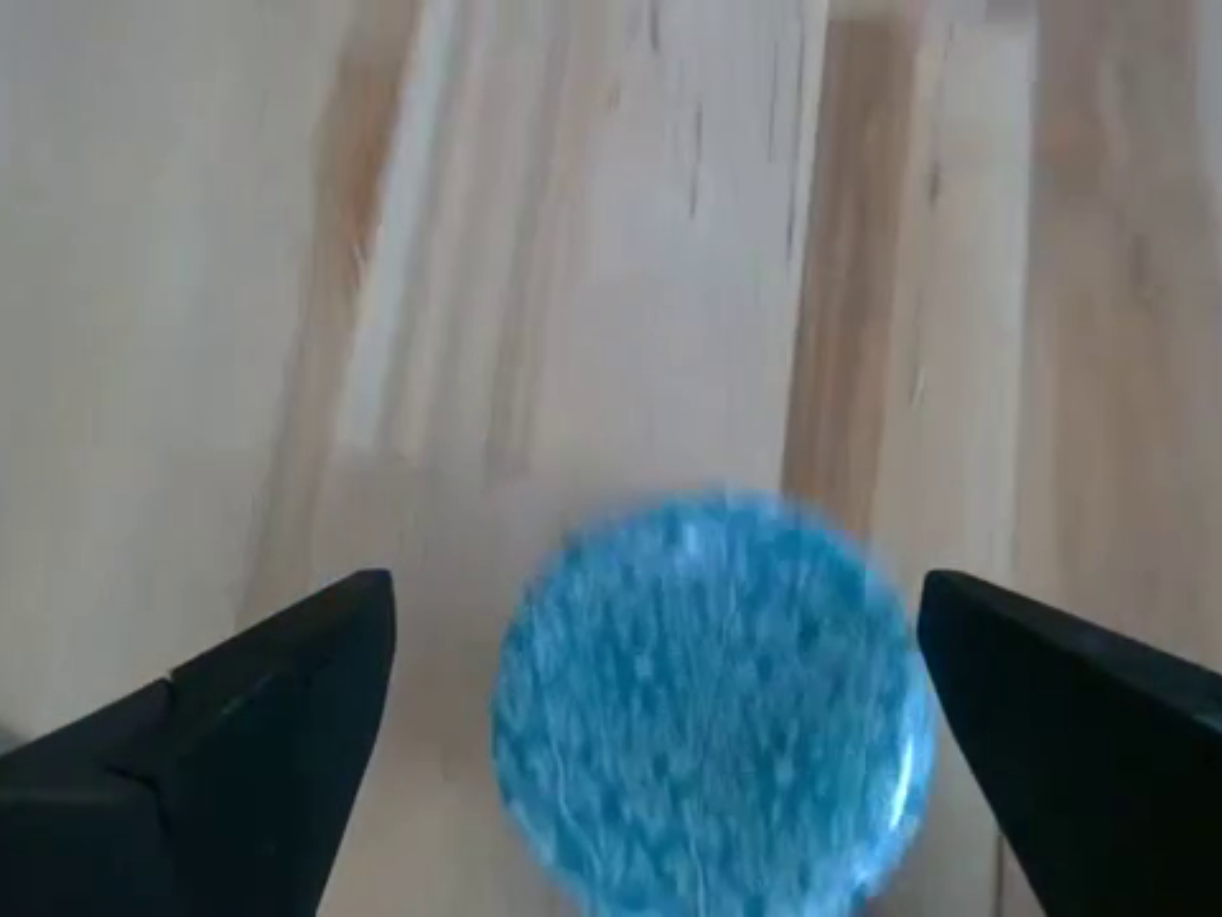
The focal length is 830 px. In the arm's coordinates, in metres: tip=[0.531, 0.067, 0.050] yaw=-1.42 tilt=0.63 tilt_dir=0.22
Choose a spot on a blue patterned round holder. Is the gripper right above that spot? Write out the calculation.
Blue patterned round holder: at (714, 701)
Going straight down, the gripper lands at: (671, 605)
Error right in the picture: about 0.005 m
Error up in the picture: about -0.012 m
Picture right, in the arm's axes = (cos(yaw), sin(yaw)) = (cos(-1.42), sin(-1.42)) = (0.150, -0.989)
Picture up, in the arm's axes = (-sin(yaw), cos(yaw)) = (0.989, 0.150)
Move = error right * picture right + error up * picture up = 0.005 * (0.150, -0.989) + (-0.012) * (0.989, 0.150) = (-0.011, -0.007) m
Goal = tip + move = (0.531, 0.067) + (-0.011, -0.007) = (0.520, 0.060) m
Length of the move = sqrt((-0.011)^2 + (-0.007)^2) = 0.013 m
Lined up (within 0.02 m)? 0.013 < 0.02, so yes
